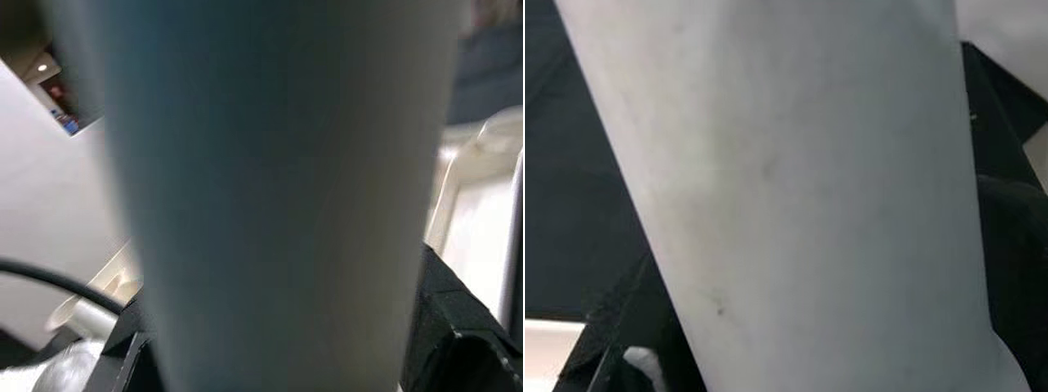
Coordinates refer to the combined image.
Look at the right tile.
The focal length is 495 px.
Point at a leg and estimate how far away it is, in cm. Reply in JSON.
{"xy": [788, 163], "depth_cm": 5.1}
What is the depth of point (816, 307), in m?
0.053
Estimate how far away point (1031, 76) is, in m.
0.435
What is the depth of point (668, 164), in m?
0.053
